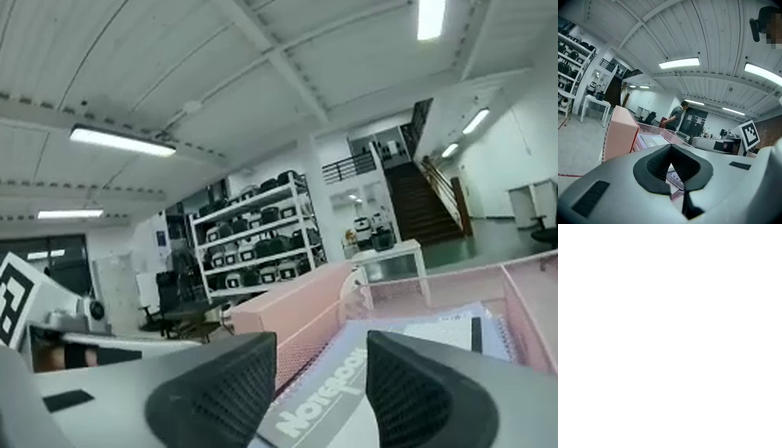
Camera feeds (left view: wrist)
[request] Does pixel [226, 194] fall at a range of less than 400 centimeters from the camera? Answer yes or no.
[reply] no
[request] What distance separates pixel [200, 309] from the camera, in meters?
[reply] About 3.252 meters from the camera.
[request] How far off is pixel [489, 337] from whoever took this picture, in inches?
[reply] Close to 5.5 inches.
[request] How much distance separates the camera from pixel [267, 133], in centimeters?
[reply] It's about 336.3 centimeters away.
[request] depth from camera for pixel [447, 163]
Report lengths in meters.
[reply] The depth is 3.944 meters.
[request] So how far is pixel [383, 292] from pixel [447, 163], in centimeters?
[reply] Straight line: 527.9 centimeters.
